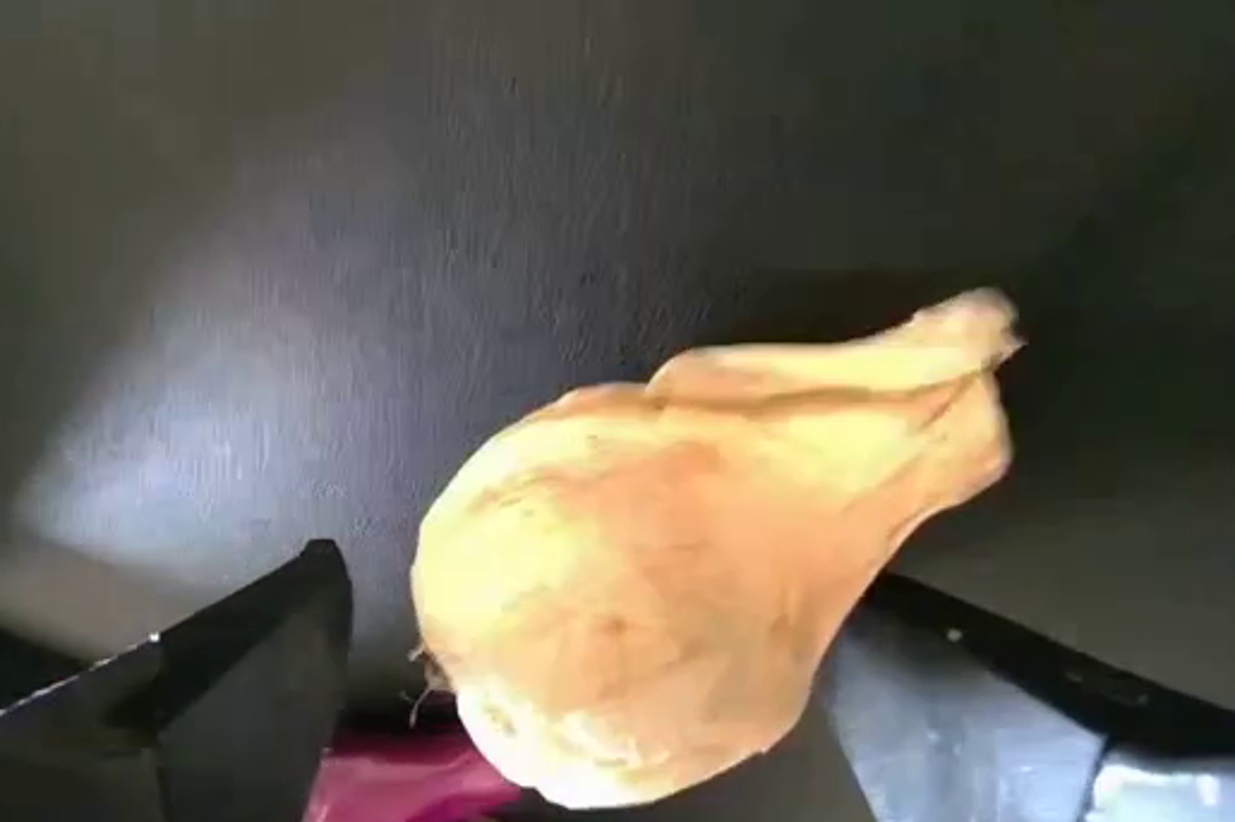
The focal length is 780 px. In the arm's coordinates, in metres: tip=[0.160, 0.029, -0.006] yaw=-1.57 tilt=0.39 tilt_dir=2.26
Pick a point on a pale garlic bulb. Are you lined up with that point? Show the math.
Pale garlic bulb: pixel (694, 600)
Spot straight below the gripper: (580, 574)
Offset right in the image: about 0.016 m
Offset up in the image: about 0.019 m (measured parallel to the ground, though from here the point appears below the landing spot)
Image right, in the arm's axes = (cos(yaw), sin(yaw)) = (cos(-1.57), sin(-1.57)) = (0.001, -1.000)
Image up, in the arm's axes = (-sin(yaw), cos(yaw)) = (1.000, 0.001)
Move = offset right * image right + offset up * image up = 0.016 * (0.001, -1.000) + 0.019 * (1.000, 0.001) = (0.019, -0.016) m
Target = tip + move = (0.160, 0.029) + (0.019, -0.016) = (0.179, 0.013) m
Distance to move = sqrt(0.019^2 + (-0.016)^2) = 0.025 m
Lined up (within 0.02 m)? 0.025 >= 0.02, so no
